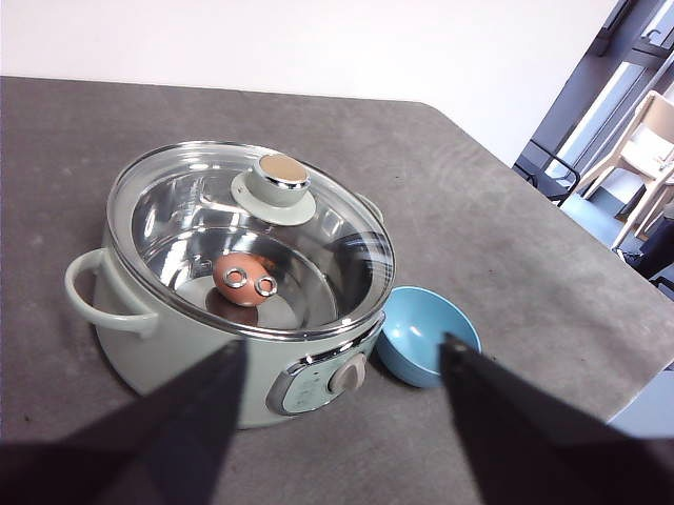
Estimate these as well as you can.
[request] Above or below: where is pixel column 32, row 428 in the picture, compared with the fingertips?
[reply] In the picture, pixel column 32, row 428 is below the fingertips.
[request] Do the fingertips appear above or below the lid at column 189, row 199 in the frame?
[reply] In the frame, the fingertips are below the lid at column 189, row 199.
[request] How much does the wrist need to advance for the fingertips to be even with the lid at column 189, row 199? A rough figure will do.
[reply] 32 cm from the fingertips.
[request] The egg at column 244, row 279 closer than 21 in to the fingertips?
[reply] Yep.
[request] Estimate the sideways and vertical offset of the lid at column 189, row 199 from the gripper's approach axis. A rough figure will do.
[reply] Go 15 cm to the left and 4 cm down.
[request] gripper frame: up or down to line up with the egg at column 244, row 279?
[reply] In the gripper's own frame, pointing straight at the egg at column 244, row 279 requires the gripper to move down.
